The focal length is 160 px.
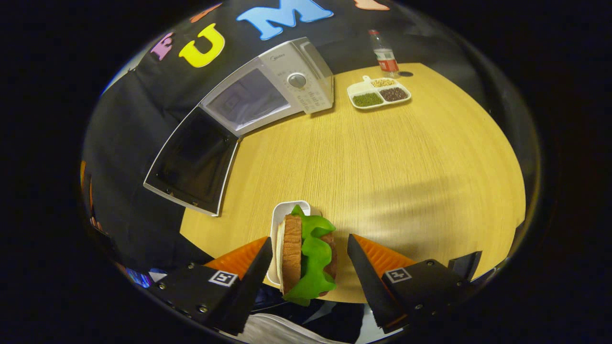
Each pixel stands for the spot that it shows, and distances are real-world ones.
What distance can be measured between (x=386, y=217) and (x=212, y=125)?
1.910ft

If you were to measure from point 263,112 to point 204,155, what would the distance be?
248 millimetres

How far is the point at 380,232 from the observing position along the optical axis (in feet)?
0.643

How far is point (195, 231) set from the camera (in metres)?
0.436

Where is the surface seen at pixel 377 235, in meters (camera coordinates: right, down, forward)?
(0.103, 0.103, 0.197)

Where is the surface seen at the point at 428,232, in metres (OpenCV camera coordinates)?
(0.175, 0.095, 0.157)

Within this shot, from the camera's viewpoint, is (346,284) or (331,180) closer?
(346,284)

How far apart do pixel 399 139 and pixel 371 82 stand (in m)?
0.257

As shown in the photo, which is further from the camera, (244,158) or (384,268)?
(244,158)

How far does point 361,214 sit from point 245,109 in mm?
500

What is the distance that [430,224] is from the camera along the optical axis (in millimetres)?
161

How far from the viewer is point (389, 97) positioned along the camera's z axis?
0.972 feet

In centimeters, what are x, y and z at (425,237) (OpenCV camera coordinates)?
(17.0, 10.2, 15.7)

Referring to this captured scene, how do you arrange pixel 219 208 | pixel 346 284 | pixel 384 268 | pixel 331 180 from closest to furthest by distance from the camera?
pixel 384 268 → pixel 346 284 → pixel 331 180 → pixel 219 208

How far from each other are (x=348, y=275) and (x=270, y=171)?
12.27 inches

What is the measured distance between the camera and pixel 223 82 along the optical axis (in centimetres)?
30.6

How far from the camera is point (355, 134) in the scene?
12.28 inches

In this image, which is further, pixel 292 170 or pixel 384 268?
pixel 292 170

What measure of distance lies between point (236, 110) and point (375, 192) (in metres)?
0.517

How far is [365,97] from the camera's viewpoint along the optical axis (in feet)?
1.097

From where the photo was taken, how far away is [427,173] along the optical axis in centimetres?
19.8

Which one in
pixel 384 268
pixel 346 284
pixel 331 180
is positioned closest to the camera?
pixel 384 268

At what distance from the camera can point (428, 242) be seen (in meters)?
0.149
